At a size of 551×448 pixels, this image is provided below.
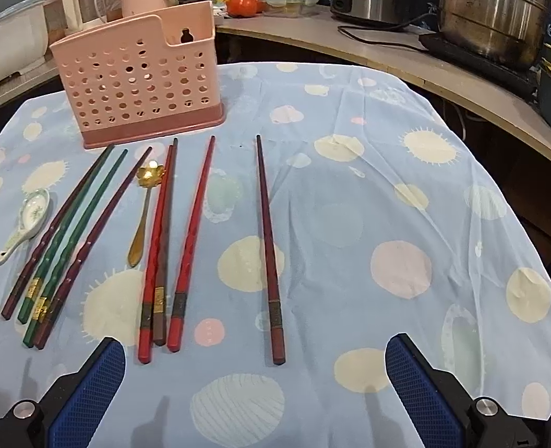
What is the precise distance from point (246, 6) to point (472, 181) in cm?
85.0

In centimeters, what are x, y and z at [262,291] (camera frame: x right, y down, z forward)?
(-0.9, 4.4, 20.9)

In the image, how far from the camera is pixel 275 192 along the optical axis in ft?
0.91

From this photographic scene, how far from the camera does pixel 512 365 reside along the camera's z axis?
154 mm

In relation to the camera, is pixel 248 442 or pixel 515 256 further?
pixel 515 256

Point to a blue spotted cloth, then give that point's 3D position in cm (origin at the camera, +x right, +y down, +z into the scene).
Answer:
(385, 212), at (9.0, -1.0, 25.6)

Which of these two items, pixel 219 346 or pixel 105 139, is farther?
pixel 105 139

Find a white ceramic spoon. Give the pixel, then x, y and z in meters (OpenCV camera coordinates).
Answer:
(25, 223), at (-0.254, -0.007, 0.258)

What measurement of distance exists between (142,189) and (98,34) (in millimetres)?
181

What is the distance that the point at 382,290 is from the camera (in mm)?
207

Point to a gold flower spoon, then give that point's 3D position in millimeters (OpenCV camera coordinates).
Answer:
(145,212), at (-112, -11, 265)

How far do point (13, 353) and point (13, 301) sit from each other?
4.8 cm

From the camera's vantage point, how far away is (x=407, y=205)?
0.857 feet

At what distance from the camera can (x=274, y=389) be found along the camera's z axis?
0.16 meters

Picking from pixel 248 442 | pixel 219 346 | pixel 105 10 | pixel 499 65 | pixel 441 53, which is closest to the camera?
pixel 248 442

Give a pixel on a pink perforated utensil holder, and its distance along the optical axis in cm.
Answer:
[137, 82], 31.1 cm

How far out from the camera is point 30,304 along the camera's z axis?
7.51 inches

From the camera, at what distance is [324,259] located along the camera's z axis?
226mm

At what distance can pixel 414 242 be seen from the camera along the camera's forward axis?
0.769ft

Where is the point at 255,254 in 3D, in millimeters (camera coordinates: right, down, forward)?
(-14, 22, 230)

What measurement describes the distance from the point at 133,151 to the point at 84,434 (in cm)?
32.9
